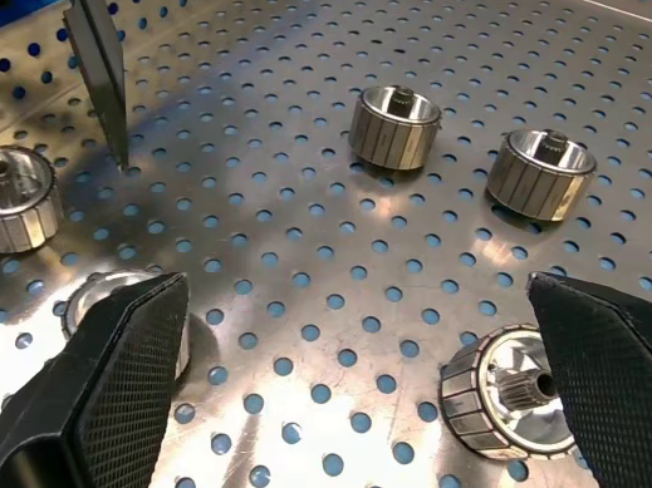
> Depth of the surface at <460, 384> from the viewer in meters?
0.151
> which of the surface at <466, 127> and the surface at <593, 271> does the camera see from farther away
surface at <466, 127>
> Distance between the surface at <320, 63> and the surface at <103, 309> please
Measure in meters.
0.220
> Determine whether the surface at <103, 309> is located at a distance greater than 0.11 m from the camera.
No.
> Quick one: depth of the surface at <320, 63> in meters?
0.265
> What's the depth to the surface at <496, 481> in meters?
0.149
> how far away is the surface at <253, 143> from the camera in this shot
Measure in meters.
0.227
